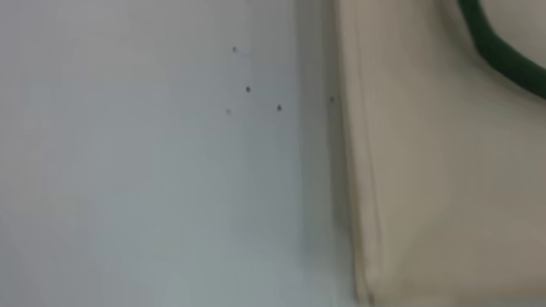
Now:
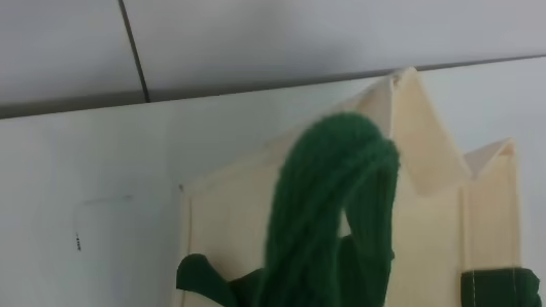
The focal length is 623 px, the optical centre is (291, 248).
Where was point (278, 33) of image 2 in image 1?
out of view
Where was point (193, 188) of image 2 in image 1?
out of view
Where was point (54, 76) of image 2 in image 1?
out of view
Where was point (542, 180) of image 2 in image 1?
out of view
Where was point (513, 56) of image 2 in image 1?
out of view
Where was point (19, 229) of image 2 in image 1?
out of view
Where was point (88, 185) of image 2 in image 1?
out of view
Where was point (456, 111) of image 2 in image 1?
out of view
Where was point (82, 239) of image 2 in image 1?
out of view
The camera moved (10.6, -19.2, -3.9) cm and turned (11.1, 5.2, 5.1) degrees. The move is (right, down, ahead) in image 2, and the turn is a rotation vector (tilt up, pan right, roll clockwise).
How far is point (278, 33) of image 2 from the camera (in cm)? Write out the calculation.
Match in image 1: out of view, so can't triangulate
Depth ≈ 50.4 cm
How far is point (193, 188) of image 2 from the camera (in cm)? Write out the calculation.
Match in image 1: out of view, so can't triangulate
Depth ≈ 50.4 cm
